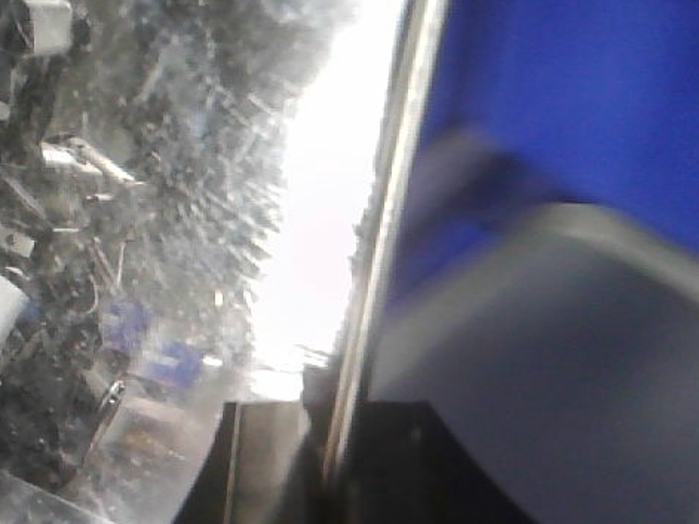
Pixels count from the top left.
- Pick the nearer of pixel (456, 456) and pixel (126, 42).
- pixel (456, 456)
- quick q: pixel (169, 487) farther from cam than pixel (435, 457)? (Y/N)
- Y
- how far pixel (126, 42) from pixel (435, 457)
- 10.1 cm
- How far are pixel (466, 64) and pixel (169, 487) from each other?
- 31.6 cm
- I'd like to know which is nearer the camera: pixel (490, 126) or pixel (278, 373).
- pixel (278, 373)
